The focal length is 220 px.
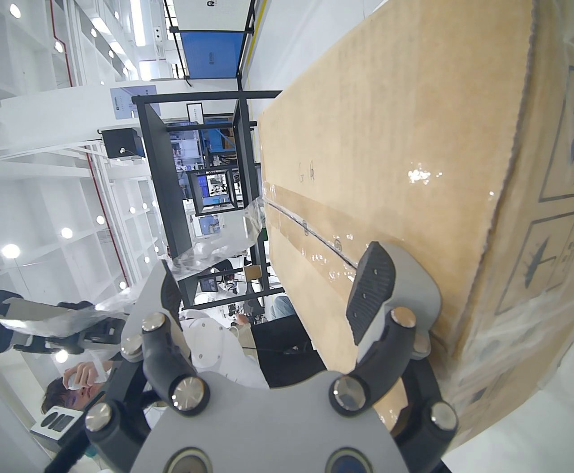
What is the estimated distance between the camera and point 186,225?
1.057 m

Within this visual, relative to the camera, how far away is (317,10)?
4.487 ft

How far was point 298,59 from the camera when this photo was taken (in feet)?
5.865

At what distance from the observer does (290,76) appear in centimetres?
202.4

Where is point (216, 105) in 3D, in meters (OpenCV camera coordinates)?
(-1.150, -2.565, 4.000)

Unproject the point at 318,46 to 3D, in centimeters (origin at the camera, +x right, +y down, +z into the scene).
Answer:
(31.0, -141.0, 146.1)

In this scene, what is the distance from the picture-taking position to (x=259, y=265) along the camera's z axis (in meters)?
0.963

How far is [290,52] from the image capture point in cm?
192.4

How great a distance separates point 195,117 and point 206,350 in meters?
4.413

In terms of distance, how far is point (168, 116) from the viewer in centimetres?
386.7

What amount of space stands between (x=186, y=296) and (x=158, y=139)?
61.6 centimetres

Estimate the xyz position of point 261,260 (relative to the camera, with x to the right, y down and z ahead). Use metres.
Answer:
(-0.068, 0.096, 0.927)

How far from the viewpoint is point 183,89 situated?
4146mm

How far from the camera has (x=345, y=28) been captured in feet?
3.775
